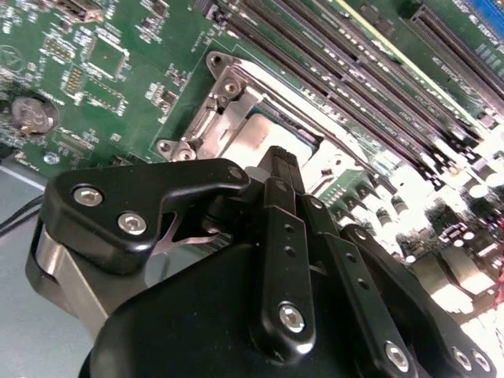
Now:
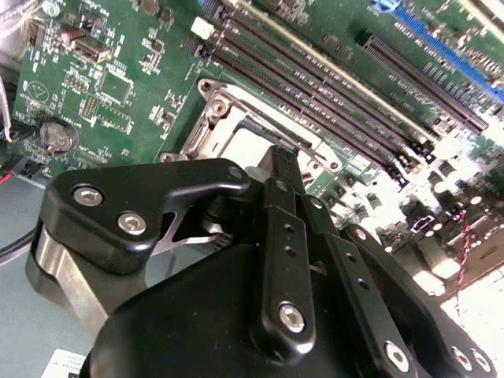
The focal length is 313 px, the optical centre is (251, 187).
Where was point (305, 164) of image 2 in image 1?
[326, 160]
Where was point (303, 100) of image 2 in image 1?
[330, 83]
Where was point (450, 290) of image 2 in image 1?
[479, 307]
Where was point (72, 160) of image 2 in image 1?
[51, 144]
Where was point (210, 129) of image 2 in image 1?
[219, 113]
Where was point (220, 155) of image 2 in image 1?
[228, 146]
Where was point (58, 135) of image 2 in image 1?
[35, 113]
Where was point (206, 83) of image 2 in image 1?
[217, 58]
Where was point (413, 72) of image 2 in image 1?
[464, 54]
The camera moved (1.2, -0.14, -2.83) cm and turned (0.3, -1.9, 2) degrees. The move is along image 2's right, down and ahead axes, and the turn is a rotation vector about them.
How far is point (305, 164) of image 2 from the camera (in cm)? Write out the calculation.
Match in image 1: (326, 160)
Lens distortion: small
Without the rotation = (326, 160) rotated by (-0.3, 1.9, -2) degrees = (336, 159)
Parallax in x = 336 - 305 = 31 px
Pixels from centre = 336 - 251 = 85 px
Depth = (focal length · move right - pixels from centre · move ahead) / parallax = (313 · 1.2 - 85 · (-2.83)) / 31 = (375.6 - (-240.55)) / 31 = 616.15 / 31 = 19.9 cm
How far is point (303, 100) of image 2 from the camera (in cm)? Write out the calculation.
Match in image 1: (330, 83)
Lens distortion: small
Without the rotation = (330, 83) rotated by (-0.3, 1.9, -2) degrees = (337, 81)
Parallax in x = 337 - 303 = 34 px
Pixels from centre = 337 - 251 = 86 px
Depth = (focal length · move right - pixels from centre · move ahead) / parallax = (313 · 1.2 - 86 · (-2.83)) / 34 = (375.6 - (-243.38)) / 34 = 618.98 / 34 = 18.2 cm
